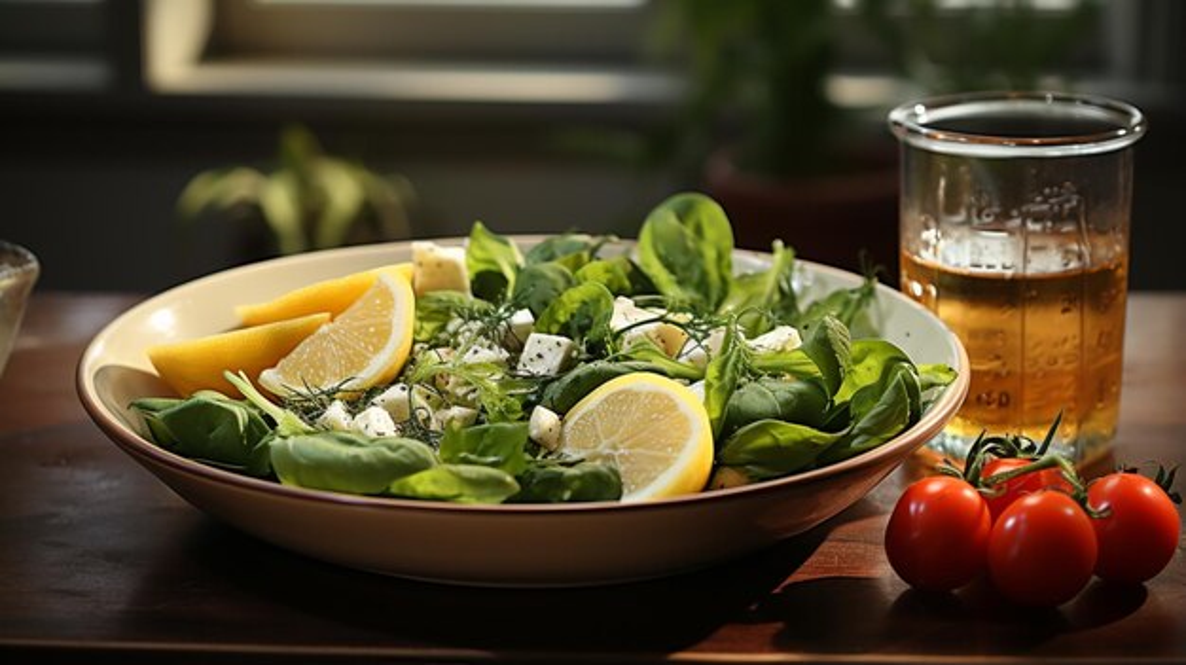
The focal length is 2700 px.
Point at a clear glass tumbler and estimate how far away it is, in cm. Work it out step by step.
Pixel: (1022, 252)
Endpoints: (1003, 93), (1071, 457)
Size in the image = √((1071 − 1003)² + (457 − 93)²) = 370 px
Actual size ≈ 12.3 cm
Distance = focal length × actual size / size in the image = 2700 × 12.3 / 370 = 89.8 cm
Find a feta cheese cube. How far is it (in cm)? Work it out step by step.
Pixel: (656, 336)
Endpoints: (622, 334), (686, 340)
Size in the image = √((686 − 622)² + (340 − 334)²) = 64 px
Actual size ≈ 2.1 cm
Distance = focal length × actual size / size in the image = 2700 × 2.1 / 64 = 88.6 cm
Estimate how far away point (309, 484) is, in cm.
77.4
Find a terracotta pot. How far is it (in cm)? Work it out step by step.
Pixel: (815, 213)
Endpoints: (709, 194), (897, 226)
Size in the image = √((897 − 709)² + (226 − 194)²) = 191 px
Actual size ≈ 11.2 cm
Distance = focal length × actual size / size in the image = 2700 × 11.2 / 191 = 158.3 cm
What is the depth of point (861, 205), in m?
1.582
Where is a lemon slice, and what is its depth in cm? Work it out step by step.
Pixel: (230, 355)
Endpoints: (160, 374), (328, 321)
Size in the image = √((328 − 160)² + (374 − 321)²) = 176 px
Actual size ≈ 5.8 cm
Distance = focal length × actual size / size in the image = 2700 × 5.8 / 176 = 89.0 cm
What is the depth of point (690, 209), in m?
0.973
